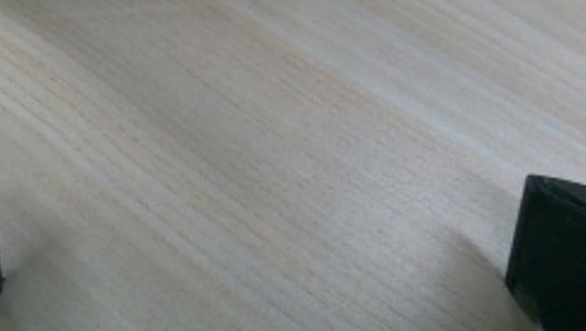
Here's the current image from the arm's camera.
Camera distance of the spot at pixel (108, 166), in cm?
10.4 cm
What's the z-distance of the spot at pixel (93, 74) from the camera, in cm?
11.3 cm
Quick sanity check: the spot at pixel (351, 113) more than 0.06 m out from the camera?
Yes
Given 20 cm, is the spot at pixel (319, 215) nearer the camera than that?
Yes
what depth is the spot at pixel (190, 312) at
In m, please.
0.095 m
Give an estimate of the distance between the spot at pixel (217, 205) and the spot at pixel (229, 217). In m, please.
0.003 m
